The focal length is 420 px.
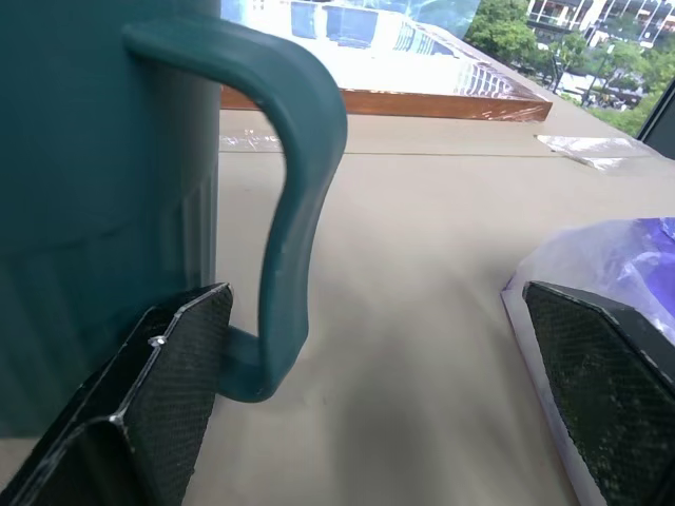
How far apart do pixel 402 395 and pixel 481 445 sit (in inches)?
0.91

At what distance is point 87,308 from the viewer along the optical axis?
0.250 ft

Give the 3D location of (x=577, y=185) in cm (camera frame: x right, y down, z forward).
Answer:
(15.2, -4.2, 25.6)

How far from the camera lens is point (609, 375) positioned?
69 mm

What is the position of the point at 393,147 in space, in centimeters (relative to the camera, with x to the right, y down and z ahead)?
(3.8, -6.6, 25.7)

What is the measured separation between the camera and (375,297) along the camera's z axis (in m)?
0.144

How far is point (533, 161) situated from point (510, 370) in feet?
0.641

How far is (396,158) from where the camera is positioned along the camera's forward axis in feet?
0.799

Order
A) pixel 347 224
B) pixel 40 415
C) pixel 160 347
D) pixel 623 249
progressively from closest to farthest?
pixel 160 347 < pixel 40 415 < pixel 623 249 < pixel 347 224

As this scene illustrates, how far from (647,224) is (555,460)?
0.226ft

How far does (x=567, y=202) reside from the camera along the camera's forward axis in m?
0.231

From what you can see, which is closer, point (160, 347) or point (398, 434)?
point (160, 347)

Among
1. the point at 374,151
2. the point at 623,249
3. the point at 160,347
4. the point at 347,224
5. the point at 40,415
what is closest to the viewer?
the point at 160,347

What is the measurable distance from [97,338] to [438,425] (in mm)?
84

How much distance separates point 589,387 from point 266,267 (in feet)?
0.202

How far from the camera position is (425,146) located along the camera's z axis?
26.8 centimetres

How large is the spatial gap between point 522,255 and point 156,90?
16.3 centimetres

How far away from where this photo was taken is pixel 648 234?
11.1cm

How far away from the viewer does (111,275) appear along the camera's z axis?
0.243 feet

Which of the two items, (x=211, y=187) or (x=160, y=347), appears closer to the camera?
(x=160, y=347)

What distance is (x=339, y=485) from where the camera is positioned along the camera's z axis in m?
0.093

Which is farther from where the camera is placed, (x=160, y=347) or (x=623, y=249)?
(x=623, y=249)

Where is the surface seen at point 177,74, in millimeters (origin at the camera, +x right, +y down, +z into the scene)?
(-23, -27, 61)
